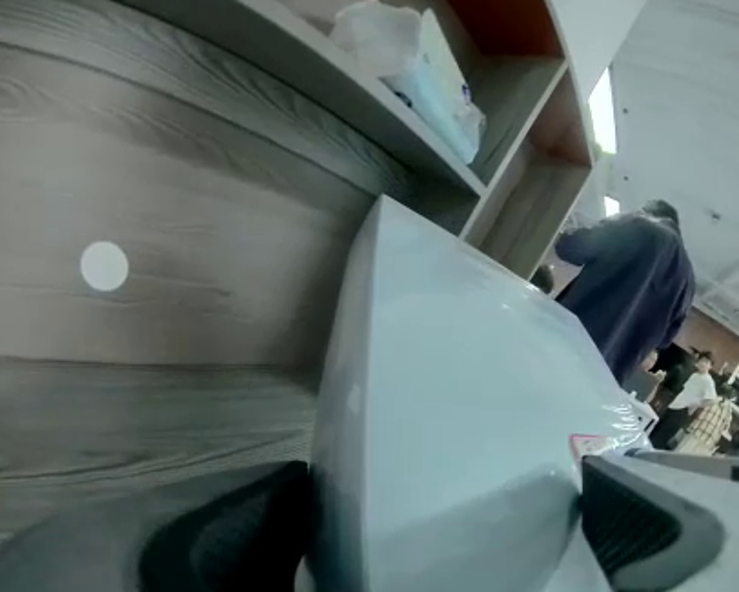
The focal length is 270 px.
depth margin point (681, 341) over the packet seen at (454, 492) = 2.477 m
foreground pick, point (226, 281) vs point (505, 465) = point (505, 465)
line length point (681, 341) to point (596, 101) = 4.243 m
distance between the packet seen at (454, 492) and point (505, 465) = 0.026 m
